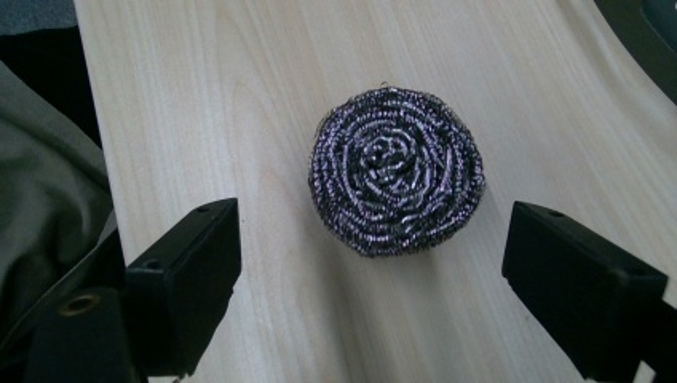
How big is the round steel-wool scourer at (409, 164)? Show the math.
Real size ≈ 5.5 cm
Endpoints: (315, 205), (472, 137)
Apparent size = √((472 − 315)² + (205 − 137)²) = 171 px
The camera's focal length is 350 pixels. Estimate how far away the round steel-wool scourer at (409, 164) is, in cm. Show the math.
Depth = focal length × real size ÷ apparent size = 350 × 5.5 ÷ 171 = 11.3 cm
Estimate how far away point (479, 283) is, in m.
0.138
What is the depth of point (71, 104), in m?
0.258
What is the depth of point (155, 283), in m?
0.061
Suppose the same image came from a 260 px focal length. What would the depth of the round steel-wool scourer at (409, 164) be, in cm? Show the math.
Depth = focal length × real size ÷ apparent size = 260 × 5.5 ÷ 171 = 8.4 cm
